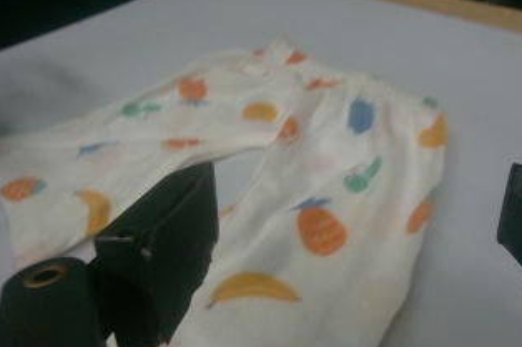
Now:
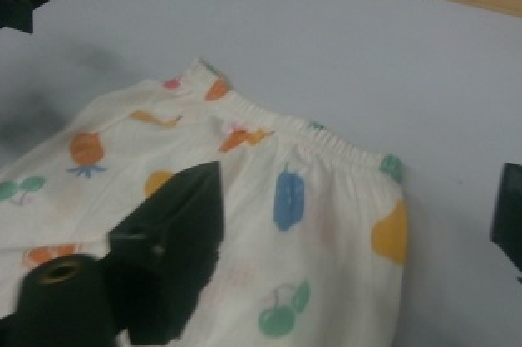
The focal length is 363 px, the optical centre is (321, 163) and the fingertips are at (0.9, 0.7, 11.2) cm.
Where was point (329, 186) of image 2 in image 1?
[387, 111]
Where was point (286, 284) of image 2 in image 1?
[361, 163]
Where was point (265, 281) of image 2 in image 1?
[344, 163]
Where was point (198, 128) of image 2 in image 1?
[284, 78]
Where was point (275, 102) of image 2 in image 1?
[338, 69]
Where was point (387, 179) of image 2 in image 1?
[427, 108]
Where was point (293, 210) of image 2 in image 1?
[363, 122]
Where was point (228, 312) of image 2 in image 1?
[318, 181]
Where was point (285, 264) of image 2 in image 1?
[359, 153]
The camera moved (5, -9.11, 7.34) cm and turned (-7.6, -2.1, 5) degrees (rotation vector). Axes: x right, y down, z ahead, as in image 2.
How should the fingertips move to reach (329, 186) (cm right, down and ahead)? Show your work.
Match in image 1: (387, 111)
Lens distortion: small
Without the rotation = (387, 111) rotated by (7.6, 2.1, -5) degrees = (396, 54)
Shift in y = 54 - 186 = -132 px
Pixels from centre = 54 - 163 = -109 px
Depth = (focal length * move down - pixels from centre * move ahead) / shift = (363 * (-9.11) - (-109) * 7.34) / (-132) = (-3306.93 - (-800.06)) / (-132) = -2506.87 / (-132) = 19.0 cm
Right of the camera = (x - centre x) * depth / focal length = (329 - 321) * 19.0 / 363 = 0.4 cm
Down from the camera = (y - centre y) * depth / focal length = (186 - 163) * 19.0 / 363 = 1.2 cm
From the fingertips = (right, down, depth) - fingertips = (0.4, 1.2, 19.0) - (0.9, 0.7, 11.2) = (-0.5, 0.5, 7.8) cm
Between the fingers? no
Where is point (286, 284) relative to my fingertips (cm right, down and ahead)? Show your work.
Match in image 1: (361, 163)
Lens distortion: small
Without the rotation = (361, 163) rotated by (7.6, 2.1, -5) degrees = (373, 110)
Shift in y = 110 - 284 = -174 px
Pixels from centre = 110 - 163 = -53 px
Depth = (focal length * move down - pixels from centre * move ahead) / shift = (363 * (-9.11) - (-53) * 7.34) / (-174) = (-3306.93 - (-389.02)) / (-174) = -2917.91 / (-174) = 16.8 cm
Right of the camera = (x - centre x) * depth / focal length = (286 - 321) * 16.8 / 363 = -1.6 cm
Down from the camera = (y - centre y) * depth / focal length = (284 - 163) * 16.8 / 363 = 5.6 cm
From the fingertips = (right, down, depth) - fingertips = (-1.6, 5.6, 16.8) - (0.9, 0.7, 11.2) = (-2.5, 4.9, 5.6) cm
Between the fingers? no
